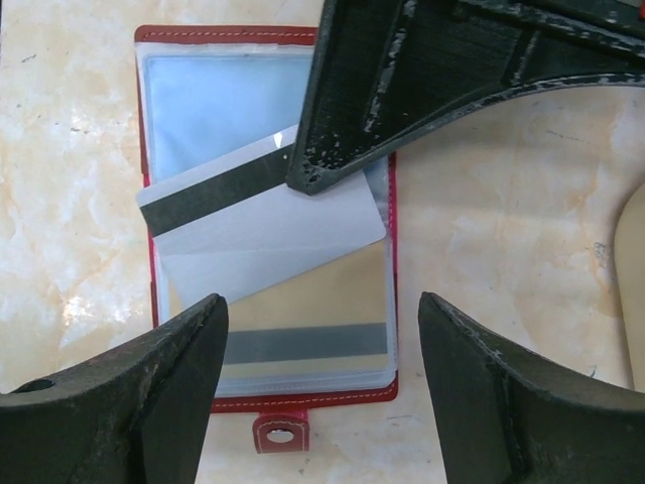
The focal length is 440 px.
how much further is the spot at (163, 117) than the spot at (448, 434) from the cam 2.2 inches.
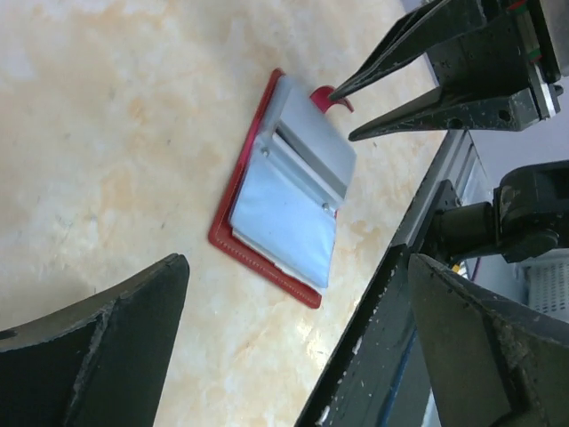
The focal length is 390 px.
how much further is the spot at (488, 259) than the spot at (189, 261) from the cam 15.5 inches.
